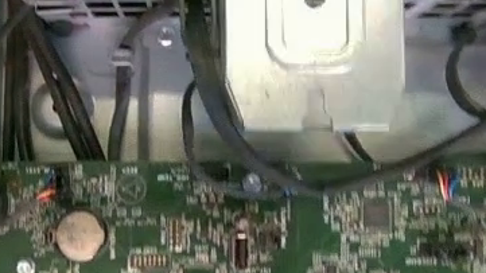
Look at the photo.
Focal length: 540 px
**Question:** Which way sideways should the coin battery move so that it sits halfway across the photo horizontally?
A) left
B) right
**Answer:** B

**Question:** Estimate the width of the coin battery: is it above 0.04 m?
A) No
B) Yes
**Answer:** A

